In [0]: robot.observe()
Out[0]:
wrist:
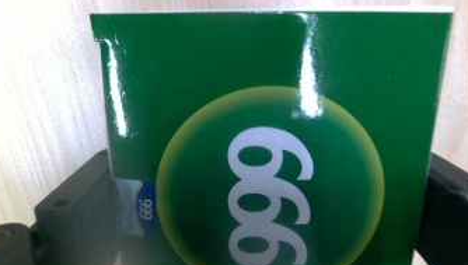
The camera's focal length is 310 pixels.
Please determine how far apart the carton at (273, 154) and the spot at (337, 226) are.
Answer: 2.3 cm
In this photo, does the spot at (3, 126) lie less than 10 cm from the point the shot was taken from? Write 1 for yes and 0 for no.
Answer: 0
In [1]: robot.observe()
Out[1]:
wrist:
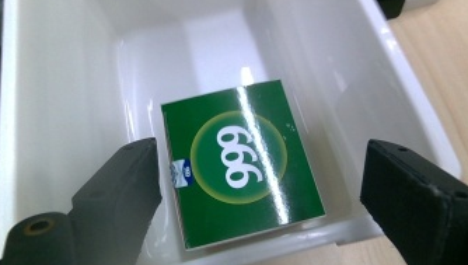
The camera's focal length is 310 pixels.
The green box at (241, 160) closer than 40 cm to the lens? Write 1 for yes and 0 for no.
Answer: 1
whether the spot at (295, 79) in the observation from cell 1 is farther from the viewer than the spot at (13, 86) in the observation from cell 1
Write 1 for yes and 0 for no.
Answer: 1
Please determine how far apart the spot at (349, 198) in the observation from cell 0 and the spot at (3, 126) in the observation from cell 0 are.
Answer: 16.6 cm
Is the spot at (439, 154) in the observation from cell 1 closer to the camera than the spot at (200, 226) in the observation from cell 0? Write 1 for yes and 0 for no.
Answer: 0
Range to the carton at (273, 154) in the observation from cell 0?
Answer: 6.8 cm
